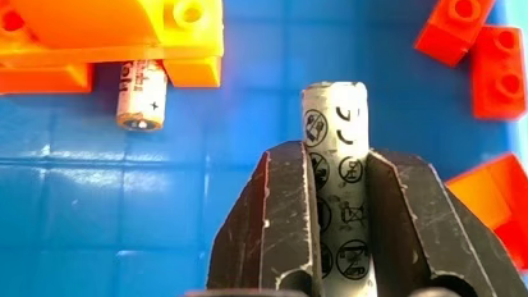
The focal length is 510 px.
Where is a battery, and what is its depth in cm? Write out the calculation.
Pixel: (143, 80)
Opposite edges: (119, 93), (165, 97)
Apparent size = √((165 - 119)² + (97 - 93)²) = 46 px
Actual size ≈ 1.4 cm
Depth = focal length · actual size / apparent size = 510 · 1.4 / 46 = 15.5 cm
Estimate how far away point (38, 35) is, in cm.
13.2
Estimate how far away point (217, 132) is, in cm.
16.4
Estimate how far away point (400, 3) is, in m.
0.185
